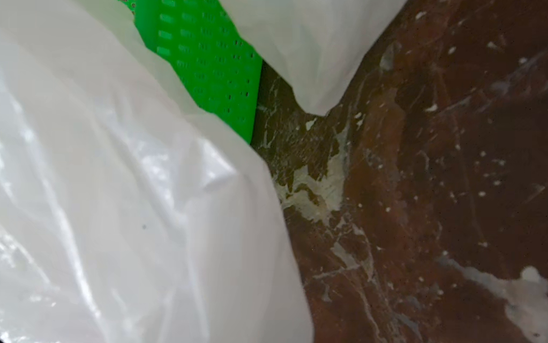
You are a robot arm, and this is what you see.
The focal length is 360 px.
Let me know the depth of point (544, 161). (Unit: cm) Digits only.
13.5
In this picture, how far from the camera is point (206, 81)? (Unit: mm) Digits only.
201
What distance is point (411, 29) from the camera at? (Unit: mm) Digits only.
174
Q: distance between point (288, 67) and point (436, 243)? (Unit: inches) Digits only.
3.5
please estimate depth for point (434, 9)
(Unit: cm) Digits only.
16.7
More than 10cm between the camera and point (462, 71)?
yes
